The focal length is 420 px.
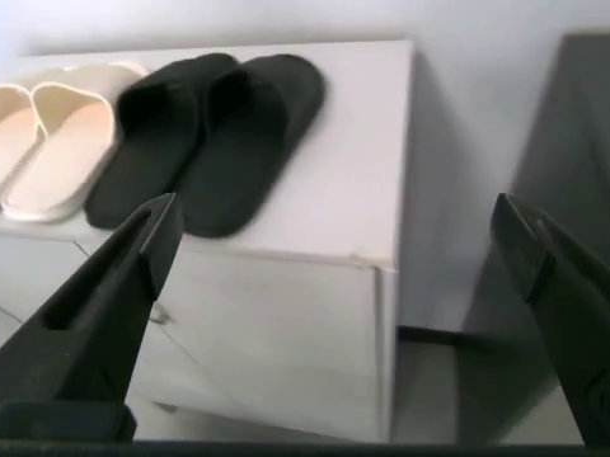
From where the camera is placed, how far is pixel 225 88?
0.394m

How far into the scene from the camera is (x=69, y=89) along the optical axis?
423 millimetres

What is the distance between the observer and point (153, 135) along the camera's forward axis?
39.7 centimetres

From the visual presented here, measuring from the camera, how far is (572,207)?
372mm

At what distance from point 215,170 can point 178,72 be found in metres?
0.122

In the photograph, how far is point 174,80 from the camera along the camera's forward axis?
1.315ft

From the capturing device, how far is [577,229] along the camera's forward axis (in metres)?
0.362

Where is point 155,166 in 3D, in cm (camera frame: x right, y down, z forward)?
(-13.5, -5.6, 37.7)

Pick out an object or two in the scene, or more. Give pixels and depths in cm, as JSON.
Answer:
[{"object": "black slippers", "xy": [206, 127], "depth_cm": 39.0}]

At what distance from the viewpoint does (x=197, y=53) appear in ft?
1.467

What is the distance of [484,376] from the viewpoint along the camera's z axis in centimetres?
70.2

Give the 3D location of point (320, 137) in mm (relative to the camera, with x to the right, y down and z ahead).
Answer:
(15, -82, 376)
